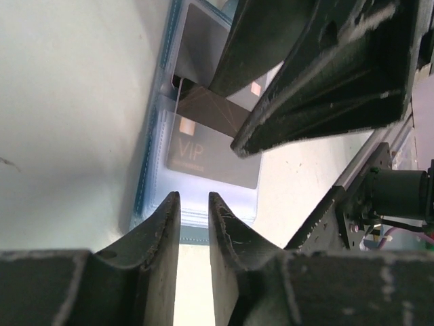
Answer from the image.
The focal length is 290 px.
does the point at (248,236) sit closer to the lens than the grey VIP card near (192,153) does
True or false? True.
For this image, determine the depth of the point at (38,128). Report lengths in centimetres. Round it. Approximately 12cm.
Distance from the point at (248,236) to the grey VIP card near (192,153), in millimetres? About 92mm, straight-line.
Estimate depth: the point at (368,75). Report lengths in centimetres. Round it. Depth: 13cm.
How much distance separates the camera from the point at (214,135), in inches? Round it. Close to 7in.
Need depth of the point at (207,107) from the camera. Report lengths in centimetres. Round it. I'd say 18cm.
